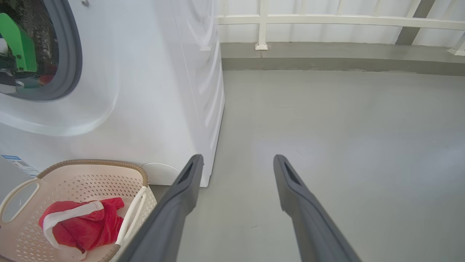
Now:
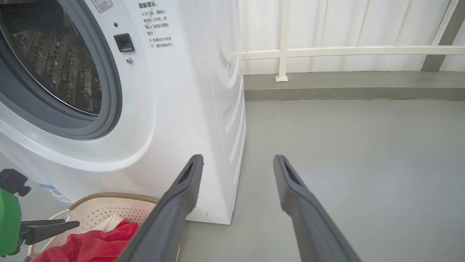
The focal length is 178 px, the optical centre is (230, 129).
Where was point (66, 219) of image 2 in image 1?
[35, 187]
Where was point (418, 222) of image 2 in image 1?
[378, 178]
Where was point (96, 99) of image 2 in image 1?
[56, 61]
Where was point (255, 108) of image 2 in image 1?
[233, 77]
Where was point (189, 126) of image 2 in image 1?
[156, 79]
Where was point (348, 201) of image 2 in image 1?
[318, 162]
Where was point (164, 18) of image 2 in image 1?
out of view
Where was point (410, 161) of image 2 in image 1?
[376, 126]
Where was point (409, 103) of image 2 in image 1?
[381, 75]
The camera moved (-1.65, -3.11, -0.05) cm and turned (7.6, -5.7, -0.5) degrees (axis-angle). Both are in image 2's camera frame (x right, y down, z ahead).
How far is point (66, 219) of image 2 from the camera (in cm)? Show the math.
Match in image 1: (35, 187)
Lens distortion: too large to triangulate
Estimated depth ≈ 39.5 cm
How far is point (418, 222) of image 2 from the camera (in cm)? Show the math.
Match in image 1: (378, 178)
Lens distortion: too large to triangulate
Estimated depth ≈ 40.8 cm
